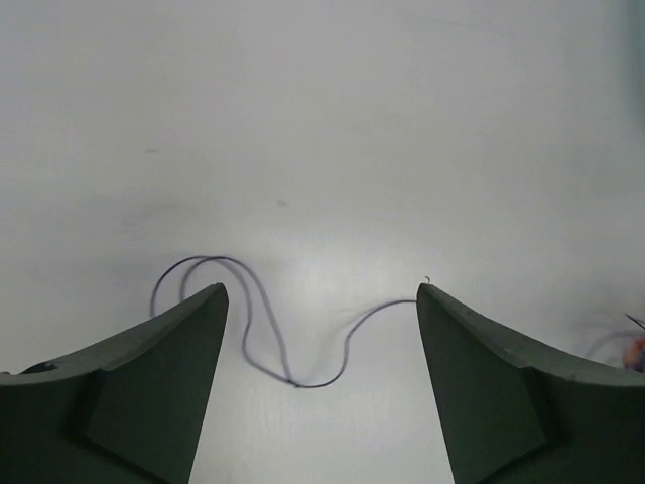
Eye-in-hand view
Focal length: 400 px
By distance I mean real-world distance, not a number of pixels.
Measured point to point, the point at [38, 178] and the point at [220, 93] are 151 millimeters apart.
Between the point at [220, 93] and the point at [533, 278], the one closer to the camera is the point at [220, 93].
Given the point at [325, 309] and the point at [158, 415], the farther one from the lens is the point at [325, 309].
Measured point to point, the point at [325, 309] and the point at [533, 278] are 212 millimeters apart.
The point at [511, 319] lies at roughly 365 millimeters from the camera.
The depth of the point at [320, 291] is 329 millimeters.
